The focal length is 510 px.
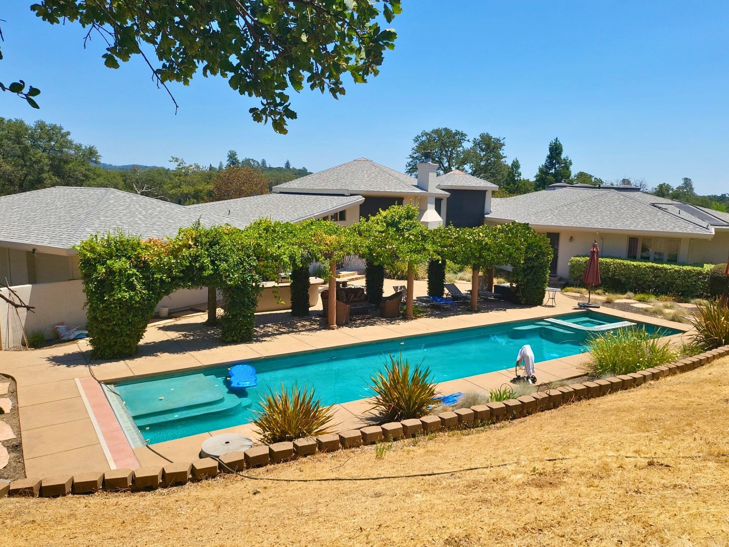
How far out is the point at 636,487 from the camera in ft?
16.2

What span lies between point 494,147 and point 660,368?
236 ft

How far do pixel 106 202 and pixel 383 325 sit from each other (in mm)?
11740

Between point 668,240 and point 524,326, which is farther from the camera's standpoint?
point 668,240

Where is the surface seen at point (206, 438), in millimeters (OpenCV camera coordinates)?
(-2575, 2698, 8318)

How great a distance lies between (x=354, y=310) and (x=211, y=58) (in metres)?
13.9

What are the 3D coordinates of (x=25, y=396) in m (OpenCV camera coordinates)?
(-6.60, 2.38, 9.95)

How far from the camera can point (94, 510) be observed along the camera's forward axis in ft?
17.3

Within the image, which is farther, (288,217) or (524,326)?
(288,217)

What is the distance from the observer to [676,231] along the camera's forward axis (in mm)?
23693

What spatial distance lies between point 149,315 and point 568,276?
830 inches

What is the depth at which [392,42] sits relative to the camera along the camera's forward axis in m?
4.15

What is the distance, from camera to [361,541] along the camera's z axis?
4.24m

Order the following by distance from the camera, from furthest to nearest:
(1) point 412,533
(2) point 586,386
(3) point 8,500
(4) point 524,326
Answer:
(4) point 524,326 → (2) point 586,386 → (3) point 8,500 → (1) point 412,533

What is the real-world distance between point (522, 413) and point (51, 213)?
1785 cm

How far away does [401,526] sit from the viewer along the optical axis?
448 centimetres

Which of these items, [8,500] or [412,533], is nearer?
[412,533]

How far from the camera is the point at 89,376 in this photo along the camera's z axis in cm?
1120

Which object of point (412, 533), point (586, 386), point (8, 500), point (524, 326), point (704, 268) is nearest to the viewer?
point (412, 533)

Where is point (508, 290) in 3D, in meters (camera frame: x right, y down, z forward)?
(6.10, 0.72, 21.54)

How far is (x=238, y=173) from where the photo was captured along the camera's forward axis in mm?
55270

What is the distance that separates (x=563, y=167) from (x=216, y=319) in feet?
221

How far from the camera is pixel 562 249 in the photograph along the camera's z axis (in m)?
27.1
